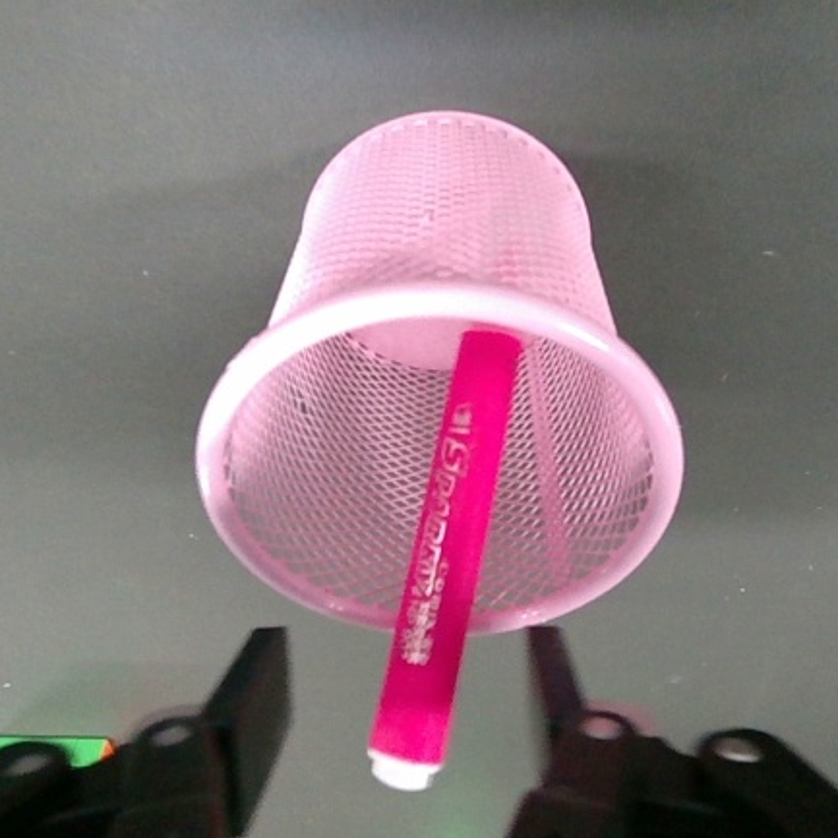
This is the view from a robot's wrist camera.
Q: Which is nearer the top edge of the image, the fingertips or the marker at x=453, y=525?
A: the marker at x=453, y=525
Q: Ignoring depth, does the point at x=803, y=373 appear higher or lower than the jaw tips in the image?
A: higher
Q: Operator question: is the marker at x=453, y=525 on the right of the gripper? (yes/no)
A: yes
